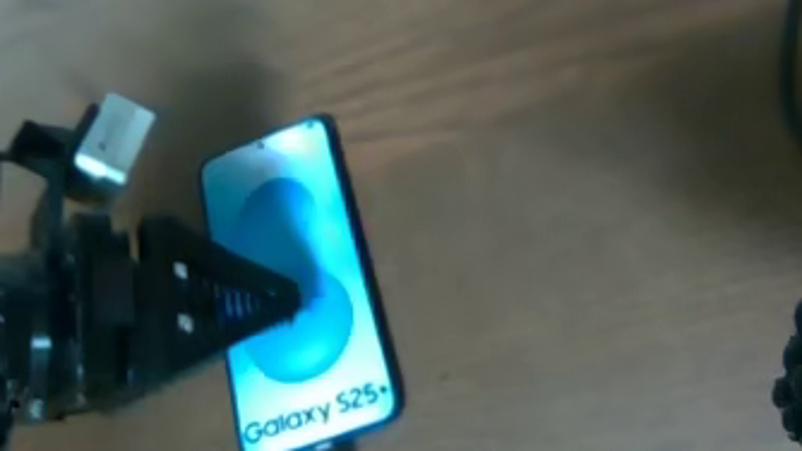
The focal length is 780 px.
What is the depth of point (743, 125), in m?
0.309
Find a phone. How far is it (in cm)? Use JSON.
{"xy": [313, 370], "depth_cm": 35.4}
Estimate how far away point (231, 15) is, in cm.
49.0
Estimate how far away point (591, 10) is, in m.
0.364
